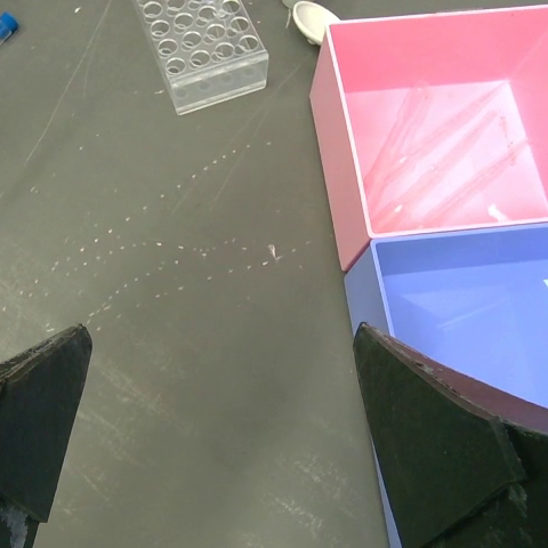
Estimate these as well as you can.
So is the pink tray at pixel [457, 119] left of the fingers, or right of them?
right

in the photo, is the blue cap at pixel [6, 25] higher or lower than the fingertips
higher

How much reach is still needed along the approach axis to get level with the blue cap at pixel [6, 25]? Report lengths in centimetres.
about 31.3cm

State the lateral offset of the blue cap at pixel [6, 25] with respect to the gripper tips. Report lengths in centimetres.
18.2cm left

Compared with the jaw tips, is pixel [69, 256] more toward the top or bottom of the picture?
top

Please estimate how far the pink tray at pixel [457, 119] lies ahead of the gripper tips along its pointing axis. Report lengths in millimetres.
about 235mm

